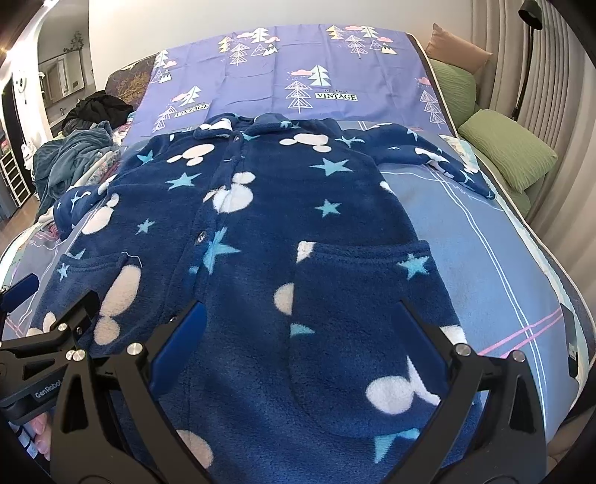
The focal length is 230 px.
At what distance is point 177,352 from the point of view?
2.94 inches

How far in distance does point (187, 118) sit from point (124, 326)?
0.851 metres

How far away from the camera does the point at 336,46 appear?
2.687 ft

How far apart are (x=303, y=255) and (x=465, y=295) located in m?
0.163

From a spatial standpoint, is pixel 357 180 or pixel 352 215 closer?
pixel 352 215

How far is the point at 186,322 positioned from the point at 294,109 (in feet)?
2.665

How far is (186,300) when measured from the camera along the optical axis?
14.7 centimetres

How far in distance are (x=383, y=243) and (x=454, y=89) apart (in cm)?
127.2

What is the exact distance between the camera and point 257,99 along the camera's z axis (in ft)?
2.455

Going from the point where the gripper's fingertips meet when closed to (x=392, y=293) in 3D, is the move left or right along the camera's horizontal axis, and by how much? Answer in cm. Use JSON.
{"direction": "right", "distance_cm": 6.9}

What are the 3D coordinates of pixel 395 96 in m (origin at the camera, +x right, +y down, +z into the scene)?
(0.419, -0.596, 0.775)

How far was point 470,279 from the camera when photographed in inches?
7.31

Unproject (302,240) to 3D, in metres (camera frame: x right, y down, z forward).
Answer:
(0.005, 0.003, 0.201)

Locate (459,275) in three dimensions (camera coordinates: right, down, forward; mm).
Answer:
(167, 40, 189)

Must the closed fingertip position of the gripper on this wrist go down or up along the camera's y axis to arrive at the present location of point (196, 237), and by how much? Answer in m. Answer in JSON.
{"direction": "up", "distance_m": 0.036}

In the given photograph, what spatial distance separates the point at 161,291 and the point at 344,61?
1.124 m

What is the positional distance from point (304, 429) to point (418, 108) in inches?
42.53

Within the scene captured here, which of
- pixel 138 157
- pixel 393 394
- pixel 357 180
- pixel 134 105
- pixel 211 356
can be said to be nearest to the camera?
pixel 393 394

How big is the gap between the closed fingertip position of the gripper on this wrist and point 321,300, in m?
0.031

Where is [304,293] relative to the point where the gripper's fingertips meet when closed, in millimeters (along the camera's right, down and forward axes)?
(4, 4, 31)

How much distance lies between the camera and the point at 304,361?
122 mm

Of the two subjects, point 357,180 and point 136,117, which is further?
point 136,117

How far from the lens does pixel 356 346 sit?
0.127 metres

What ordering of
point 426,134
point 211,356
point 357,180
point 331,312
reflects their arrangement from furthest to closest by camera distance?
point 426,134 > point 357,180 > point 331,312 > point 211,356

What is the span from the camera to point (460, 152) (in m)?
0.557

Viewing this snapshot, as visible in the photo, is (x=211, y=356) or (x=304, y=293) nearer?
(x=211, y=356)

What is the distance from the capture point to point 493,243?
0.240 metres
